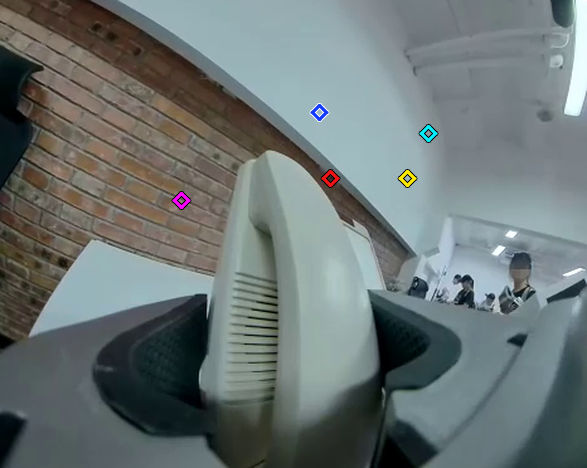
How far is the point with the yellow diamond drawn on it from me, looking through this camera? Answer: Roughly 1479 mm
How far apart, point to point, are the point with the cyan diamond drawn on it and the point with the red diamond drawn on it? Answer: Roughly 1607 mm
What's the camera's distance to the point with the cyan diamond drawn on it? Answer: Roughly 1676 mm
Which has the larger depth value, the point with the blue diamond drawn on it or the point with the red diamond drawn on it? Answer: The point with the red diamond drawn on it
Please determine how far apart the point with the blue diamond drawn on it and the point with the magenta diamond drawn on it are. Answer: Roughly 664 mm
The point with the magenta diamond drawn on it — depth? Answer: Roughly 613 mm
